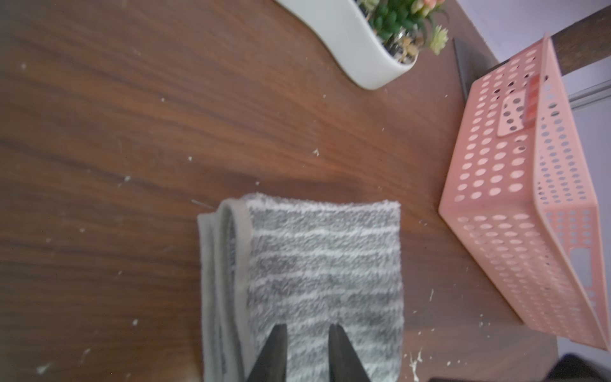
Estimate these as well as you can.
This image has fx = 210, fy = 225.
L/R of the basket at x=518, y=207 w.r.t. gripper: right
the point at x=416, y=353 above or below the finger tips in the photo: below
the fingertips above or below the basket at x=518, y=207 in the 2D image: below
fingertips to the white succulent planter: 190 millimeters
